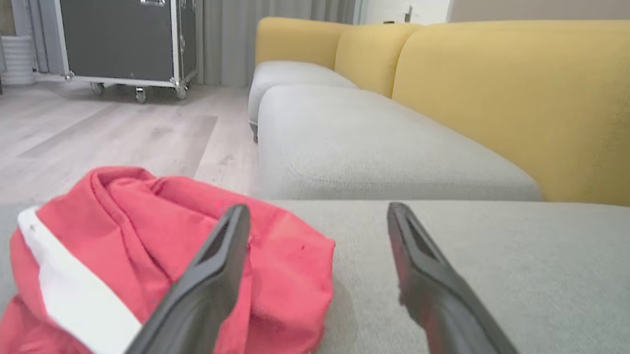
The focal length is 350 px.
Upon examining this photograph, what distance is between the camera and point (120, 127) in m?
1.859

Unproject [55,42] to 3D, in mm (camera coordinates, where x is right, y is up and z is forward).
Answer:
(-2229, 1155, 2999)

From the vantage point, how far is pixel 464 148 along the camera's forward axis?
32.53 inches

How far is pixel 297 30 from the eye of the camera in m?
2.621

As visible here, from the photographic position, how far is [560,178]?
74.1 cm

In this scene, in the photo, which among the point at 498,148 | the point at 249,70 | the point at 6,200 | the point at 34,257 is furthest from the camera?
the point at 249,70

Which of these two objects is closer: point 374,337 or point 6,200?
point 374,337

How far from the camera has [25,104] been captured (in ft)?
6.833

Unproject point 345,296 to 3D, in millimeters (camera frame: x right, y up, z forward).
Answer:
(24, -94, 272)

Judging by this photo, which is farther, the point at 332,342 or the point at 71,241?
the point at 332,342

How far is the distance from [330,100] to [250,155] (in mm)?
623

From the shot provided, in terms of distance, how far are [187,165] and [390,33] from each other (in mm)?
1140

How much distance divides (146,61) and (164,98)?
33.8 centimetres

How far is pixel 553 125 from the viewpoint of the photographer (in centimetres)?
76.8

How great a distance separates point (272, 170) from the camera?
30.52 inches

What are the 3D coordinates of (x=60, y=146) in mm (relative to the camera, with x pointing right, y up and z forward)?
(-1104, 132, 1519)

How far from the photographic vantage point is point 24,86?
2.521 metres

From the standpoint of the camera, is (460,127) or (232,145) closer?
(460,127)

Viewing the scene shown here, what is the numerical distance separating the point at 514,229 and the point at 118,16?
249.5cm

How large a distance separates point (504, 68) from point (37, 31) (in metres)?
3.654

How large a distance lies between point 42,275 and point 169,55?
2.421 meters

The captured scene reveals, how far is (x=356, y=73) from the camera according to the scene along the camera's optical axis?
2.138 meters

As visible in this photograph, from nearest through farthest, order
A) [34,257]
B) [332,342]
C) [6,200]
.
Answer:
1. [34,257]
2. [332,342]
3. [6,200]
